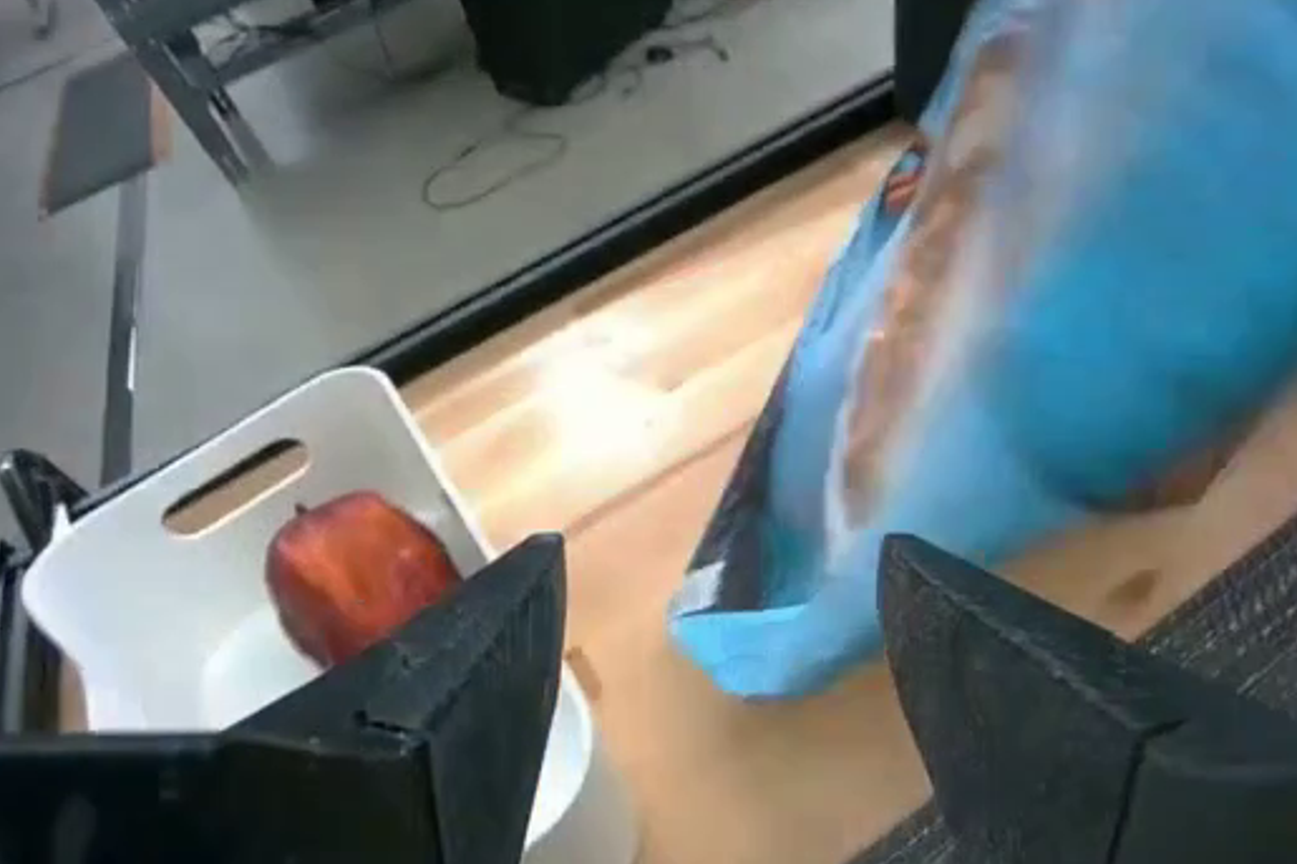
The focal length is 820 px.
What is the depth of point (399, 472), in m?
0.318
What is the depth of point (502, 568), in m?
0.093
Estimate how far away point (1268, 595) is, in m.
0.242
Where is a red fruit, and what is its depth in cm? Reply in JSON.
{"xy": [358, 565], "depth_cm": 26.3}
